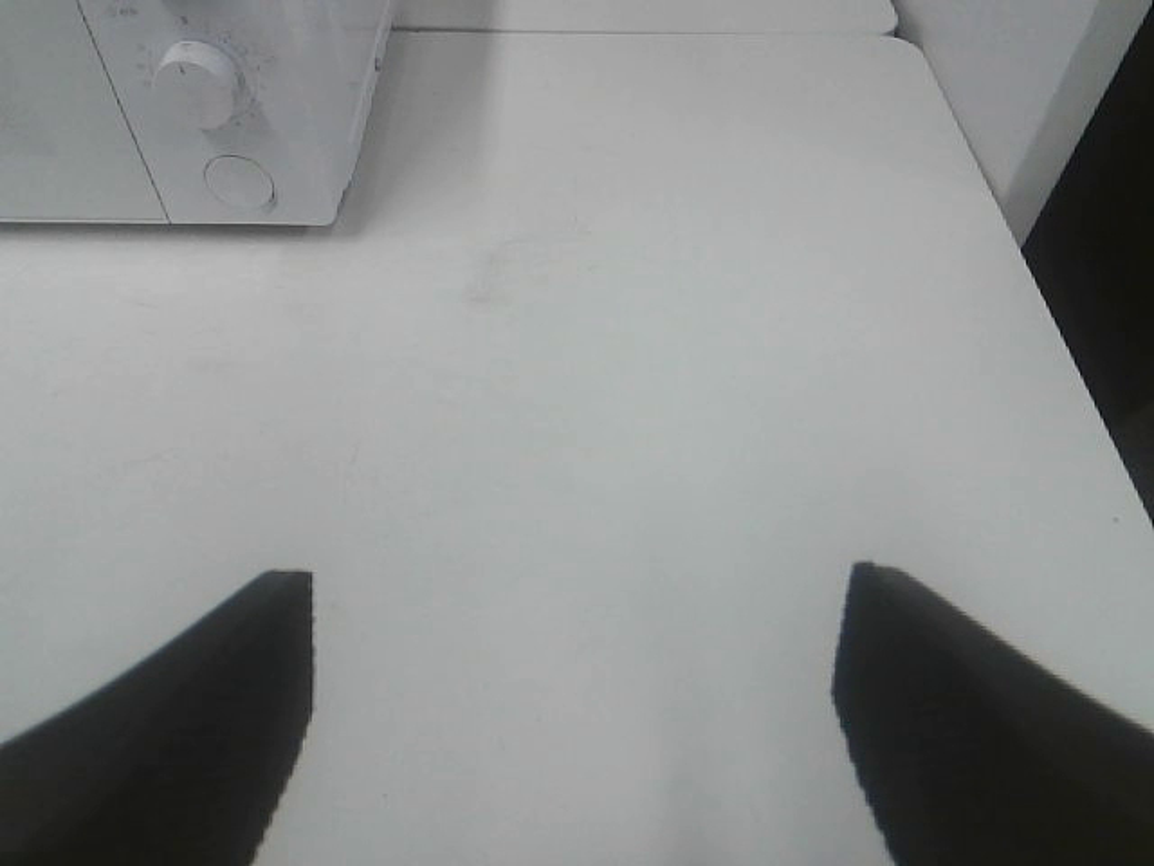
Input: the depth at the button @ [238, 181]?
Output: 48.6 cm
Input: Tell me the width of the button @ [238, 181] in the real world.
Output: 3.4 cm
